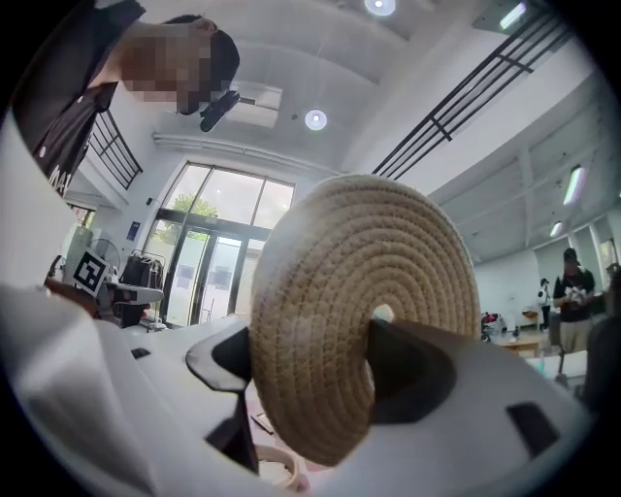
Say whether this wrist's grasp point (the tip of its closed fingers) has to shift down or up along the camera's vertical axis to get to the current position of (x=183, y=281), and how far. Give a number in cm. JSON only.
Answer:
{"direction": "down", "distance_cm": 78.4}

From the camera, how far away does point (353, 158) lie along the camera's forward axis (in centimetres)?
375.4

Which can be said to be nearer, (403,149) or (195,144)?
(403,149)

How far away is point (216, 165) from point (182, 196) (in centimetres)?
139.9

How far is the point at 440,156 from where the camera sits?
1.258 meters

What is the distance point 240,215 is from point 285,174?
184.5 centimetres

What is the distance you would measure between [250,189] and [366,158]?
329.4cm

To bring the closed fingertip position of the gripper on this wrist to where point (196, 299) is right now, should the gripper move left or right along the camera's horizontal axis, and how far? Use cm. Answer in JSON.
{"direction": "left", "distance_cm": 261.2}

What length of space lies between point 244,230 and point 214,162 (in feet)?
8.190

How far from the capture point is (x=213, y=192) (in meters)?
3.502

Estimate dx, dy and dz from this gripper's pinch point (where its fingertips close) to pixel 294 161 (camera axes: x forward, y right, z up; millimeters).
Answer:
(3783, -582, 2487)

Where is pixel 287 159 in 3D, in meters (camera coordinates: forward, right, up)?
(3.844, -0.784, 2.481)

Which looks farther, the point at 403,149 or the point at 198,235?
the point at 198,235

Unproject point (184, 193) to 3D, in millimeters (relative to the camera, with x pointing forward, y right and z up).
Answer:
(3154, -3622, 1440)

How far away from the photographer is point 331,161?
15.232ft

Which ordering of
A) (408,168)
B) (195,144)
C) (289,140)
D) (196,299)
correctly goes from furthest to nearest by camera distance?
(289,140), (195,144), (196,299), (408,168)

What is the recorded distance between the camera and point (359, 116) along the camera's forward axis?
337.3 cm

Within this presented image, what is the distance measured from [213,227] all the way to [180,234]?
863 millimetres

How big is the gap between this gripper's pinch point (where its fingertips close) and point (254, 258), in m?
3.591

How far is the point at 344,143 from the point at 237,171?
11.717 ft

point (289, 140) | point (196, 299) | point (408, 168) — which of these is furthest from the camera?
point (289, 140)

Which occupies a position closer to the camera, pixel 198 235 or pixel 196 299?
pixel 196 299

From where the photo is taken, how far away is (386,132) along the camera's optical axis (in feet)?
8.414

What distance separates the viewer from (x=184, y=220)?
115.02 inches

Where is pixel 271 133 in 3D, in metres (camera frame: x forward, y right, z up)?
(3.887, -1.387, 3.563)

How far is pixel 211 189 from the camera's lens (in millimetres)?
3499

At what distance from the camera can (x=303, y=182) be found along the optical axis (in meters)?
4.327
